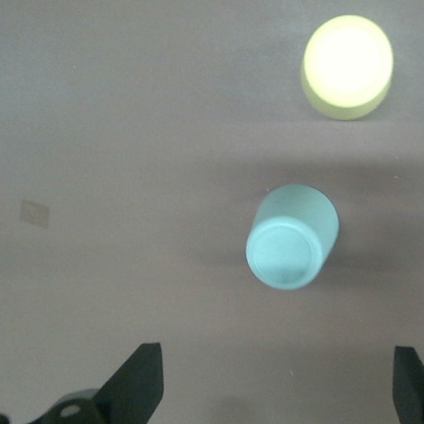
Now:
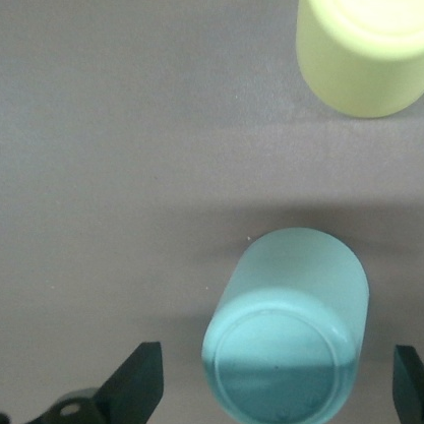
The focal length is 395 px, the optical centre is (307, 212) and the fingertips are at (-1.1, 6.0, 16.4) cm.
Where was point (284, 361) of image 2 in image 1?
[287, 254]
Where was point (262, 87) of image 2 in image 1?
[278, 98]
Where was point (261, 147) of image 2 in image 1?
[276, 134]
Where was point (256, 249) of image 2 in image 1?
[272, 196]
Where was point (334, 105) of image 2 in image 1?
[322, 110]
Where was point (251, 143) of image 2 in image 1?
[269, 131]
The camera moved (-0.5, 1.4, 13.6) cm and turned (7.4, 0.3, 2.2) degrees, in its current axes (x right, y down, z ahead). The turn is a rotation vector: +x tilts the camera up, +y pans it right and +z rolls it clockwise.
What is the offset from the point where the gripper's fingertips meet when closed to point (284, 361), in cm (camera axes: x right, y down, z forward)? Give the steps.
In image 1: (287, 254)
Lens distortion: small
Without the rotation = (287, 254) rotated by (-7.4, -0.3, -2.2) degrees = (287, 307)
Shift in y = 307 - 361 = -54 px
Pixels from centre = 307 - 212 = 95 px
Depth = (focal length * move down - pixels from centre * move ahead) / shift = (395 * 1.4 - 95 * 13.6) / (-54) = (553 - 1292) / (-54) = -739 / (-54) = 13.7 cm
Right of the camera = (x - centre x) * depth / focal length = (284 - 307) * 13.7 / 395 = -0.8 cm
Down from the camera = (y - centre y) * depth / focal length = (361 - 212) * 13.7 / 395 = 5.2 cm
Offset = (right, down, depth) - fingertips = (-0.8, 5.2, 13.7) - (-1.1, 6.0, 16.4) = (0.3, -0.8, -2.7) cm
Is that point where the fingertips would close? maybe
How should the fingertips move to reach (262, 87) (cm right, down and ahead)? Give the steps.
In image 1: (278, 98)
Lens distortion: small
Without the rotation = (278, 98) rotated by (-7.4, -0.3, -2.2) degrees = (273, 153)
Shift in y = 153 - 87 = 66 px
Pixels from centre = 153 - 212 = -59 px
Depth = (focal length * move down - pixels from centre * move ahead) / shift = (395 * 1.4 - (-59) * 13.6) / 66 = (553 - (-802.4)) / 66 = 1355.4 / 66 = 20.5 cm
Right of the camera = (x - centre x) * depth / focal length = (262 - 307) * 20.5 / 395 = -2.3 cm
Down from the camera = (y - centre y) * depth / focal length = (87 - 212) * 20.5 / 395 = -6.5 cm
Offset = (right, down, depth) - fingertips = (-2.3, -6.5, 20.5) - (-1.1, 6.0, 16.4) = (-1.2, -12.5, 4.1) cm
Is that point where the fingertips would close? no
